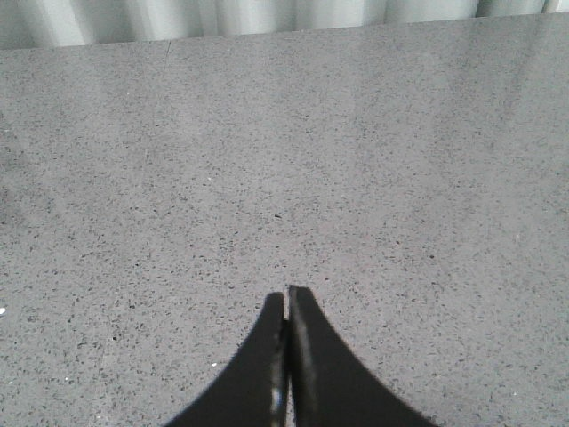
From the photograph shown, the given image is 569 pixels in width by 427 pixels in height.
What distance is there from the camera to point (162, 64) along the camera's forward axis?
56.9 cm

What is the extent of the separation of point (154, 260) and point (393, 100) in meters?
0.318

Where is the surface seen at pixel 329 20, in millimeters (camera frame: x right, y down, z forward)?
(69, -264, 635)

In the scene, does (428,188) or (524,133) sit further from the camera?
(524,133)

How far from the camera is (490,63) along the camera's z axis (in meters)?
0.551

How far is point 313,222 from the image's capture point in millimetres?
365

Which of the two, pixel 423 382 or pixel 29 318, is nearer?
pixel 423 382

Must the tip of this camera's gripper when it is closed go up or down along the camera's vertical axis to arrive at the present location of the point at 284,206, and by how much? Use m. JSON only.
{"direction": "up", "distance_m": 0.029}

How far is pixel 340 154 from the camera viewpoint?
43.0 centimetres

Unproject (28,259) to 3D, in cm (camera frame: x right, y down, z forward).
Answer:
(-19.8, 4.4, 34.6)

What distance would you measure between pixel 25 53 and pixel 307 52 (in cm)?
38.3

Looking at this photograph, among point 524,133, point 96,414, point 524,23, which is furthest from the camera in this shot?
point 524,23

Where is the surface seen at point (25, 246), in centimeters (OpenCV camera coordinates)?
(-20.6, 3.5, 35.5)

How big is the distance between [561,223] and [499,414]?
17.8cm

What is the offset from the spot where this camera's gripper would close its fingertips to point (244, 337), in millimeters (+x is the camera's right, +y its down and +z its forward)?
(-28, 58, 177)

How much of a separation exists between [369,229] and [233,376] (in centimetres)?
29.4

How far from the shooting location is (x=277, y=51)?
0.591 metres

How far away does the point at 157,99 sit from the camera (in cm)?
50.9

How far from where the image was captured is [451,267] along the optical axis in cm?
33.0

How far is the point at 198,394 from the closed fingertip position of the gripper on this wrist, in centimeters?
18.1

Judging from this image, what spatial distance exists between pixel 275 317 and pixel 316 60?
517 mm

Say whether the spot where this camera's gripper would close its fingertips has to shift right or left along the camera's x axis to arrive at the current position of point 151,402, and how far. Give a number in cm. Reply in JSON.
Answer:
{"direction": "left", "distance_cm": 8.1}

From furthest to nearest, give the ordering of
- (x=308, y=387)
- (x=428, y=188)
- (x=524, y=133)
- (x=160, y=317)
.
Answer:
(x=524, y=133), (x=428, y=188), (x=160, y=317), (x=308, y=387)

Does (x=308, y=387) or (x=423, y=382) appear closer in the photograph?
(x=308, y=387)

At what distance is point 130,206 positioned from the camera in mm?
384

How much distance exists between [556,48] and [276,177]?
1.441 feet

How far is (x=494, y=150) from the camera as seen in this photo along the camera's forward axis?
428 mm
